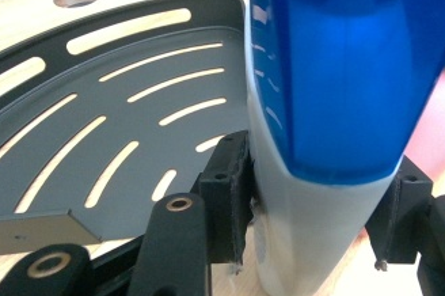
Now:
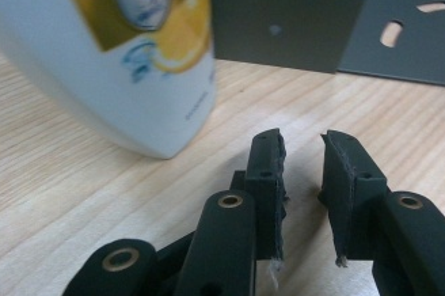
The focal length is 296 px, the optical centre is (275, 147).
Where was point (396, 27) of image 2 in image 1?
[171, 175]
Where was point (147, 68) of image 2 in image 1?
out of view
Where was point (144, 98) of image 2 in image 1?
out of view
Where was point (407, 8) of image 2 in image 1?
[187, 151]
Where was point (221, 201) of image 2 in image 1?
on the gripper
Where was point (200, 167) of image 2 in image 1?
out of view
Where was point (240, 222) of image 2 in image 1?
on the gripper
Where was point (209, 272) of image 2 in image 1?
on the gripper
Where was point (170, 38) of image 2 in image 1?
out of view
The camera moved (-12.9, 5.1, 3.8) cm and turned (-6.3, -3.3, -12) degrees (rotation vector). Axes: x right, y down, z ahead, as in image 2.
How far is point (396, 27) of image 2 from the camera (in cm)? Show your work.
Same point in image 1: (171, 175)
Lens distortion: small
With the camera's turn undone = (171, 175) rotated by (6.3, 3.3, 12) degrees = (190, 122)
Disparity in x = 190 - 396 = -206 px
Pixels from centre = 190 - 275 = -85 px
Depth = (focal length · move right - pixels from centre · move ahead) / disparity = (296 · (-12.9) - (-85) · 3.8) / (-206) = (-3818.4 - (-323)) / (-206) = -3495.4 / (-206) = 17.0 cm
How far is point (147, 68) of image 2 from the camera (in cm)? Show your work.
Same point in image 1: out of view, so can't triangulate
Estimated depth ≈ 7.4 cm
